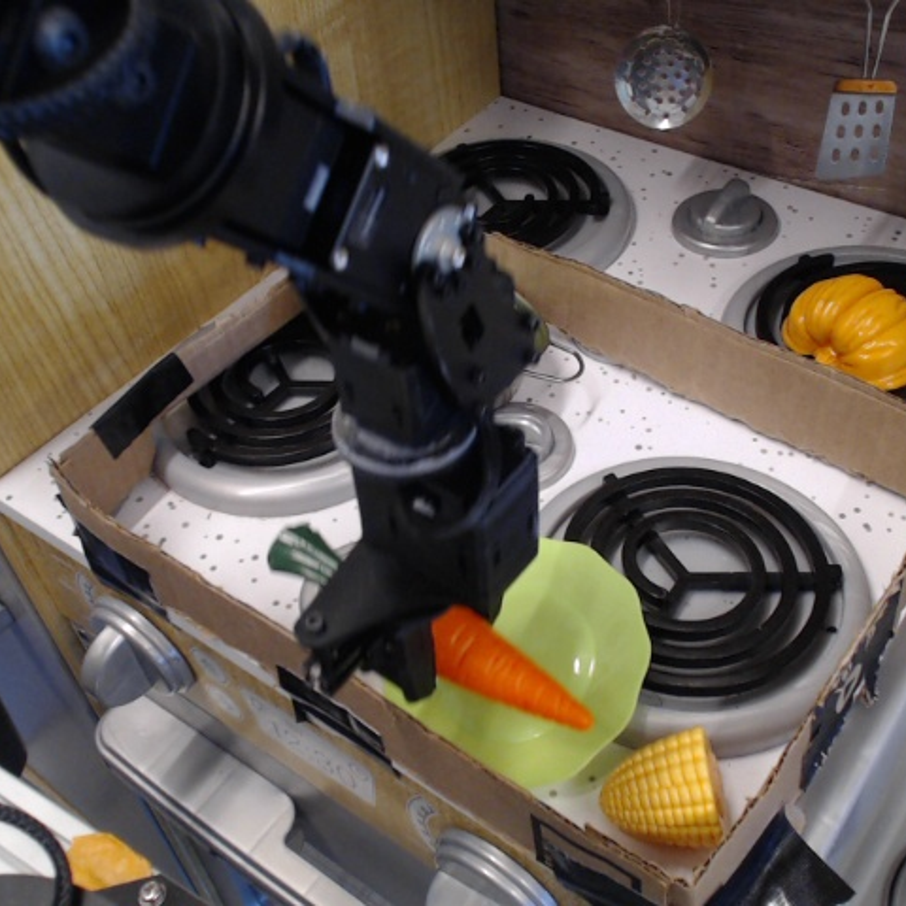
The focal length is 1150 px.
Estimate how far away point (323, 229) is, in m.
0.23
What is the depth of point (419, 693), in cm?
36.4
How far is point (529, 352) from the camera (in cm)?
30.8
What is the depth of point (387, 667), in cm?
34.7
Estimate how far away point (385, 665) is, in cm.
34.7
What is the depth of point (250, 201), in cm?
18.8
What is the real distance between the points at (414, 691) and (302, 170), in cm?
19.3
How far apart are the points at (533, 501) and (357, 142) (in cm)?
12.3
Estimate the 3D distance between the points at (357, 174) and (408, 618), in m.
0.15
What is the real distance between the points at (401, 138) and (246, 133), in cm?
5.0
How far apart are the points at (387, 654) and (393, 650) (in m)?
0.005
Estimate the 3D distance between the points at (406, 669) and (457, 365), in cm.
11.1
